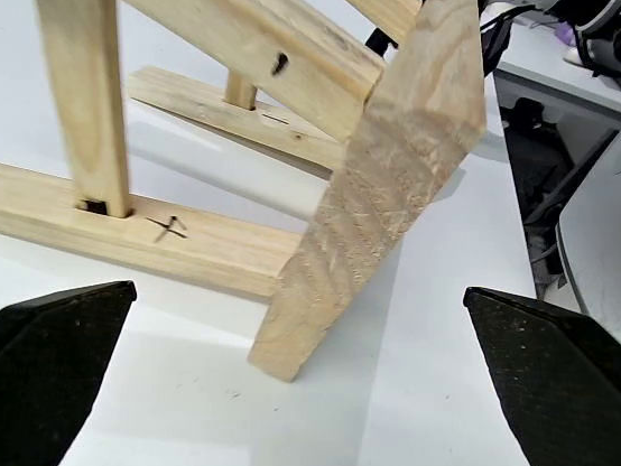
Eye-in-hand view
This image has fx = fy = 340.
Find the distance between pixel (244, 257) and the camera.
Pixel (244, 257) appears at a camera distance of 0.18 metres.

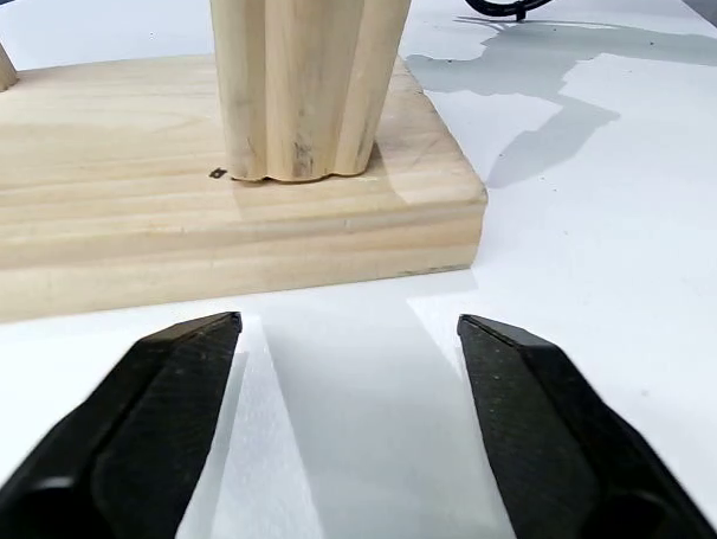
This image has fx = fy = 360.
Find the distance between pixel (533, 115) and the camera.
Pixel (533, 115) appears at a camera distance of 0.19 metres.

